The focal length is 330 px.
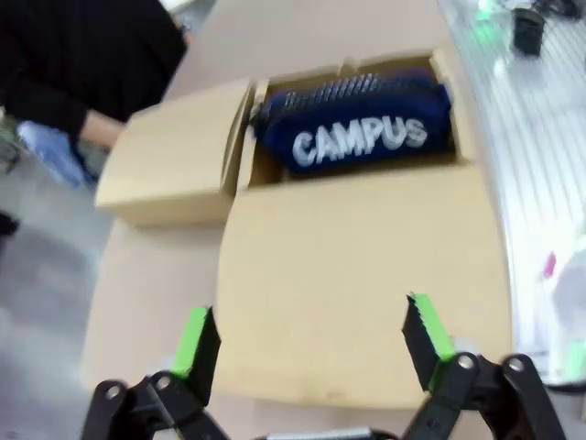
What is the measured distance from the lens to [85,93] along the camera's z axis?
618 mm

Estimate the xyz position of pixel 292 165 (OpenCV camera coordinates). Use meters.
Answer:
(0.000, -0.071, 0.391)

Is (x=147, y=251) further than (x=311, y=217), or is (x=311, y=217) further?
(x=147, y=251)

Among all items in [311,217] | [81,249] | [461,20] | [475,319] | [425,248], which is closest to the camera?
[475,319]

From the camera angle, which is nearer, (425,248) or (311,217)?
(425,248)

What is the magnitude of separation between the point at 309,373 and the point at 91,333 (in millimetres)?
425

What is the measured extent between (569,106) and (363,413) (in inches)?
25.81

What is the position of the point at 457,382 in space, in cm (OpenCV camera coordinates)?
(4.7, 4.5, 8.0)

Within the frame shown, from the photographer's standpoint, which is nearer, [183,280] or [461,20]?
[183,280]

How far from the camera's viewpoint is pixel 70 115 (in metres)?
0.581

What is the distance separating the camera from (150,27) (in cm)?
67.4

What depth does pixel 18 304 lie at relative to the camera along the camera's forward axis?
72.80 inches

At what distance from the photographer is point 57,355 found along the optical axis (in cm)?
150.5

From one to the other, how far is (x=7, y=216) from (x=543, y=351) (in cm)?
376.6

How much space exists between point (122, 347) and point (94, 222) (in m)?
1.695

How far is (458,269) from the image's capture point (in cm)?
22.6

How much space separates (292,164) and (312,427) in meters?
0.297

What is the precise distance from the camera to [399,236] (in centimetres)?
26.0

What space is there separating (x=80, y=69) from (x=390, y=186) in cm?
70.4

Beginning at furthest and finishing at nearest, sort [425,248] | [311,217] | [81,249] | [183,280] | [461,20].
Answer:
[81,249] > [461,20] > [183,280] > [311,217] > [425,248]

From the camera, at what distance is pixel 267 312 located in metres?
0.272

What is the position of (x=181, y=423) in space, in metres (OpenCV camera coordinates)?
(-0.029, 0.052, 0.073)

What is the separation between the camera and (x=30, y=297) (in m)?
1.812
